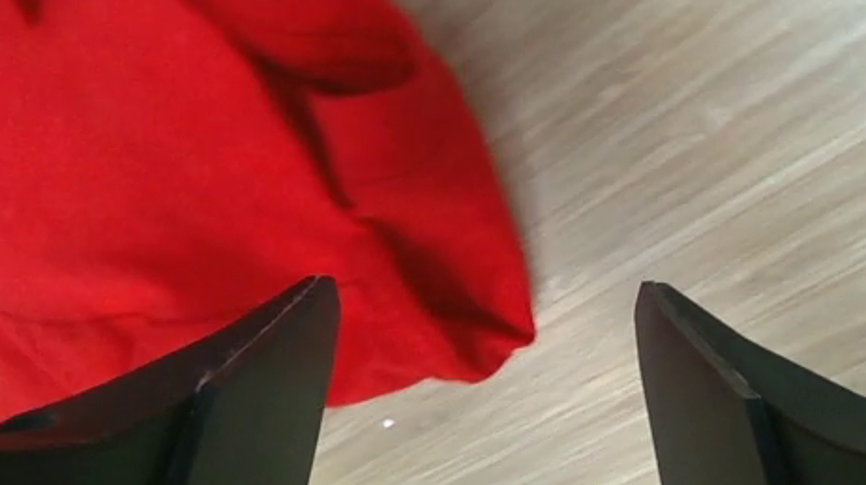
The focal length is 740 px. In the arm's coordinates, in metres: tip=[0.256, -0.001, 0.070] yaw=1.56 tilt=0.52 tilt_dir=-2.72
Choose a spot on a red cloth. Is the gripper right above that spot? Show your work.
Red cloth: pixel (152, 130)
Going straight down, the gripper lands at: (533, 191)
Error right in the picture ≈ -0.106 m
Error up in the picture ≈ 0.013 m
Picture right, in the arm's axes = (cos(yaw), sin(yaw)) = (cos(1.56), sin(1.56)) = (0.011, 1.000)
Picture up, in the arm's axes = (-sin(yaw), cos(yaw)) = (-1.000, 0.011)
Move = error right × picture right + error up × picture up = -0.106 × (0.011, 1.000) + 0.013 × (-1.000, 0.011) = (-0.014, -0.106) m
Target = tip + move = (0.256, -0.001) + (-0.014, -0.106) = (0.242, -0.107) m
Length of the move = √((-0.014)² + (-0.106)²) = 0.107 m
Lined up (within 0.02 m)? 0.107 ≥ 0.02, so no
